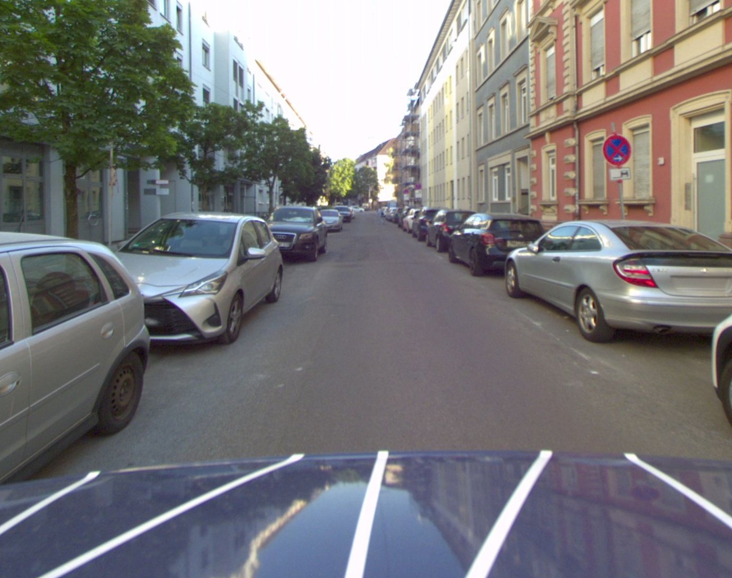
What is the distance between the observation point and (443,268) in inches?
512

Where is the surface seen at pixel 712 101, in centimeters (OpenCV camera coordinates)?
(681, -364, 869)

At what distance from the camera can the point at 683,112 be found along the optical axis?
9542 millimetres

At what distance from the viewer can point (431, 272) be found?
12116 mm

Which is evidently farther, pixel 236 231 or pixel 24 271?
pixel 236 231

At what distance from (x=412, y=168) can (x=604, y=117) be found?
157ft

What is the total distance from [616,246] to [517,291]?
2.65 m

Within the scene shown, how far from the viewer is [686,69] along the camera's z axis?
9138mm

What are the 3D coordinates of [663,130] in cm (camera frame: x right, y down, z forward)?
(680, -358, 1024)

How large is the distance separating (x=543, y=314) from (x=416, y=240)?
50.4 feet

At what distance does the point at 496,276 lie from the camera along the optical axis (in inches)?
456

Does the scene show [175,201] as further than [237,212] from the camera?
No

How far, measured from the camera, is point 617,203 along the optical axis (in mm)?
12295

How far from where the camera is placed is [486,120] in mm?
25824

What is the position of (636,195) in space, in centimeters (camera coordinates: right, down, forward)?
(704, -240, 1192)

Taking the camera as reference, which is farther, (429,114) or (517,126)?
(429,114)

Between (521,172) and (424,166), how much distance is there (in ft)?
118

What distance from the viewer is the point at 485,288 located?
9.87 metres

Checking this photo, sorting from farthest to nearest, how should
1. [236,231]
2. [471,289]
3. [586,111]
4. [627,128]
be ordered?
[586,111], [627,128], [471,289], [236,231]

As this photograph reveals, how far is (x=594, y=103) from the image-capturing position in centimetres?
1325

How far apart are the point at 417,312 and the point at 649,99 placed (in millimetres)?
8207

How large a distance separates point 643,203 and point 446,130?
29.4m

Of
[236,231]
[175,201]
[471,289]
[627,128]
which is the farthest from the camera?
[175,201]
